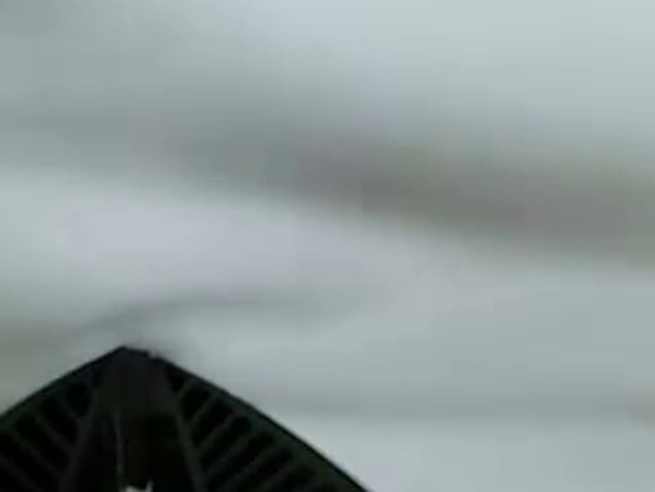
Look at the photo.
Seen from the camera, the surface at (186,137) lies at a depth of 13 cm.
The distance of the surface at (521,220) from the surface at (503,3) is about 3 cm.
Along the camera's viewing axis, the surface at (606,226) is 14 cm out.
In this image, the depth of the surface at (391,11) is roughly 12 cm.
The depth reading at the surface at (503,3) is 13 cm.
